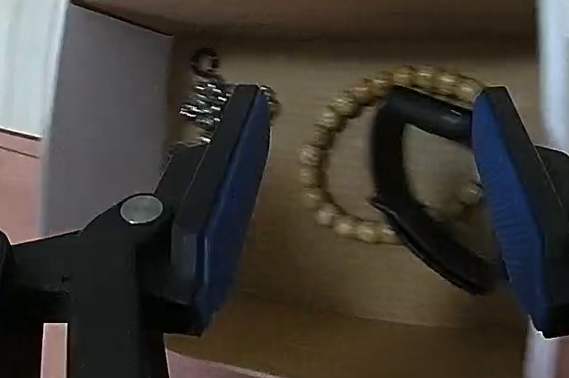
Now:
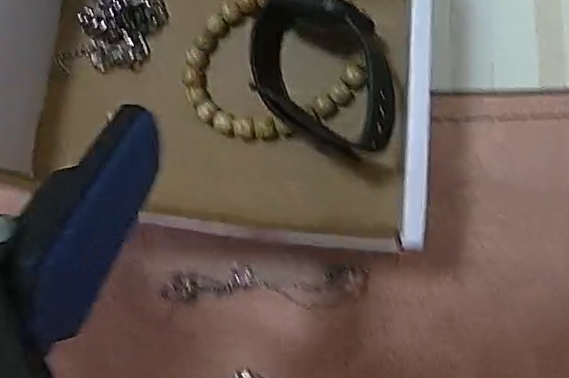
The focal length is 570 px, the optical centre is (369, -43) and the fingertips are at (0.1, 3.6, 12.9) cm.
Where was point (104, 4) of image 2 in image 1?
[208, 98]
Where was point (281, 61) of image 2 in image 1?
[405, 156]
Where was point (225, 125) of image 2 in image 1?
[348, 230]
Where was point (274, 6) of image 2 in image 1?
[391, 110]
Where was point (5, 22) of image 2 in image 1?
[105, 123]
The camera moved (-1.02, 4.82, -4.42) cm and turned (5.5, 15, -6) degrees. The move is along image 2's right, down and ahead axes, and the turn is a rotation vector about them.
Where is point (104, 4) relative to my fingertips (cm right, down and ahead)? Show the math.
Match in image 1: (208, 98)
Lens distortion: significant, but it mostly cancels in the depth
With the camera's turn undone = (208, 98) rotated by (-5.5, -15, 6) degrees = (1, 151)
Parallax in y = 151 - 4 = 147 px
Pixels from centre = 151 - (-43) = 194 px
Depth = (focal length * move down - pixels from centre * move ahead) / parallax = (570 * 4.82 - 194 * (-4.42)) / 147 = (2747.4 - (-857.48)) / 147 = 3604.88 / 147 = 24.5 cm
Right of the camera: about -12.3 cm
Down from the camera: about 2.2 cm
Offset = (right, down, depth) - fingertips = (-12.3, 2.2, 24.5) - (0.1, 3.6, 12.9) = (-12.4, -1.4, 11.6) cm
Would the fingertips close on that exact spot? no
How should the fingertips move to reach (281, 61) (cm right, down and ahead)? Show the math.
Match in image 1: (405, 156)
Lens distortion: small
With the camera's turn undone = (405, 156) rotated by (-5.5, -15, 6) degrees = (227, 220)
Parallax in y = 220 - 61 = 159 px
Pixels from centre = 220 - (-43) = 263 px
Depth = (focal length * move down - pixels from centre * move ahead) / parallax = (570 * 4.82 - 263 * (-4.42)) / 159 = (2747.4 - (-1162.46)) / 159 = 3909.86 / 159 = 24.6 cm
Right of the camera: about -3.9 cm
Down from the camera: about 4.6 cm
Offset = (right, down, depth) - fingertips = (-3.9, 4.6, 24.6) - (0.1, 3.6, 12.9) = (-4.0, 1.0, 11.7) cm
Would the fingertips close on that exact spot? no
